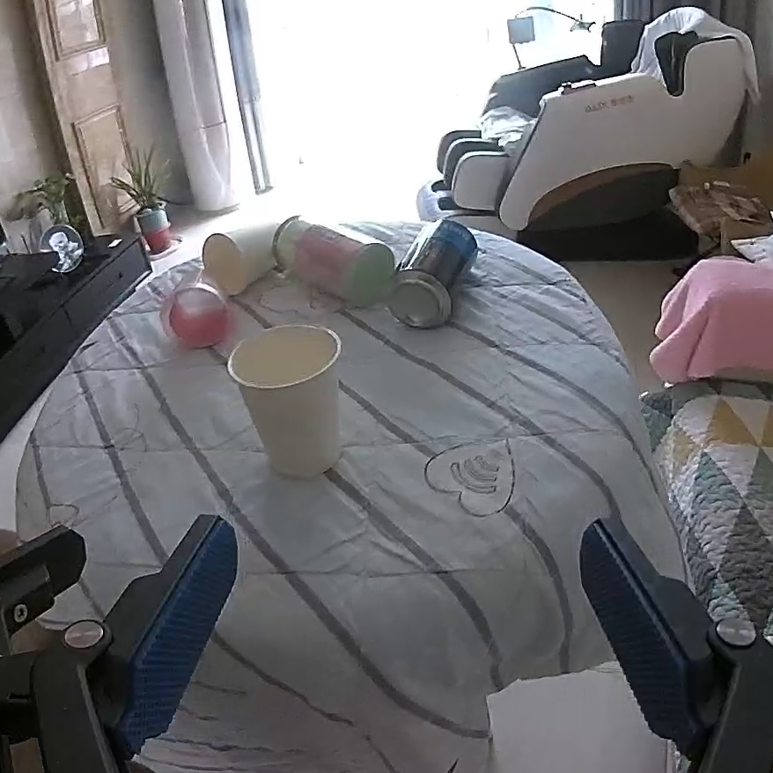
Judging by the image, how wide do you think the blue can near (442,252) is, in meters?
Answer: Close to 0.052 m.
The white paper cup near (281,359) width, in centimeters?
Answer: Roughly 5.8 cm.
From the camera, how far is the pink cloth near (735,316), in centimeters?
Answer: It's about 80.2 cm away.
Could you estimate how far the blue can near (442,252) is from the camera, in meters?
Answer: The camera is 0.492 m from the blue can near (442,252).
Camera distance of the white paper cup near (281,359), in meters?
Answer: The camera is 0.362 m from the white paper cup near (281,359).
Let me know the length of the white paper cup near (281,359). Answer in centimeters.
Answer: About 10.1 cm.
